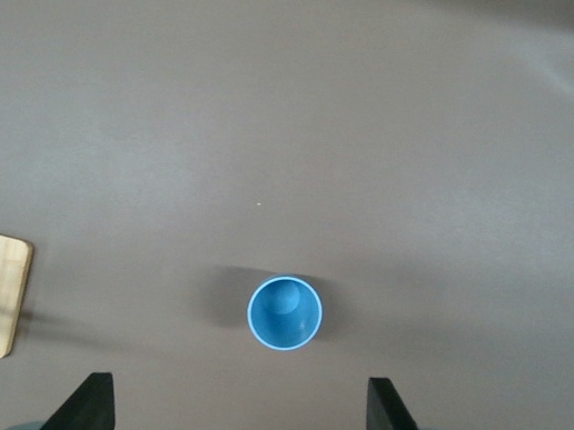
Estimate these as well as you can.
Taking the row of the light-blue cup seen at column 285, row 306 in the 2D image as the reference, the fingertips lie below it.
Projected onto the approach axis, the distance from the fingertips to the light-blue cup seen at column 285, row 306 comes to 39.0 centimeters.
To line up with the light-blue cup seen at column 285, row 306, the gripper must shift right.
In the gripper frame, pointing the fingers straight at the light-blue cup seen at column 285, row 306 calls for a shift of 3.2 centimeters to the right and 6.0 centimeters down.
